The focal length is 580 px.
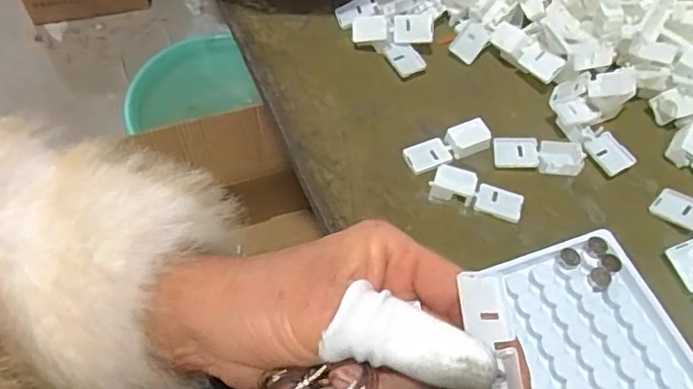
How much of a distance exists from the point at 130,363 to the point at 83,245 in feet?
0.170

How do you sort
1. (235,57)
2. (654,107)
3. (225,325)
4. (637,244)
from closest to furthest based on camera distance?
(225,325)
(637,244)
(654,107)
(235,57)

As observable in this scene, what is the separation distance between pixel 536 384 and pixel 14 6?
60.77 inches

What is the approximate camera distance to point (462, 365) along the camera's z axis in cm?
20.0

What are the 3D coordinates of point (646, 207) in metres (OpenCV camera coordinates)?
(0.185, 0.008, 0.356)

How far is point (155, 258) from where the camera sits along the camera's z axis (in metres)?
0.235

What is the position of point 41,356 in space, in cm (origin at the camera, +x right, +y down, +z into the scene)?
(-12.0, 6.4, 22.8)

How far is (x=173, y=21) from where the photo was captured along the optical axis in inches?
55.53

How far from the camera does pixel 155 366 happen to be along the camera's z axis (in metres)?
0.240

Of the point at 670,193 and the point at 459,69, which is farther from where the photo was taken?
the point at 459,69

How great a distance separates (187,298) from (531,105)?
0.904 feet

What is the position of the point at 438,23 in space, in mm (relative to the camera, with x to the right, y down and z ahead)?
(69, -128, 431)

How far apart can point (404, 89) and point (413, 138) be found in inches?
1.76

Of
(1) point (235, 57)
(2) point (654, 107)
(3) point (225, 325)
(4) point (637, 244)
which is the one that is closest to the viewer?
(3) point (225, 325)

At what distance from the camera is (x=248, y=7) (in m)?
0.431

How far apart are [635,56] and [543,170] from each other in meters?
0.108

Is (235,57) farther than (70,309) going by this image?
Yes

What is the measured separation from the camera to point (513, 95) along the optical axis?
40.1cm

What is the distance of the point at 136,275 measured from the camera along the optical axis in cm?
22.8

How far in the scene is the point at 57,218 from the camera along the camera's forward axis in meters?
0.238

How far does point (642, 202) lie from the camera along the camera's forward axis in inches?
14.08

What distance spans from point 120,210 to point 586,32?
325 mm

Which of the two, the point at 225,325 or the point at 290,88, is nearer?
the point at 225,325
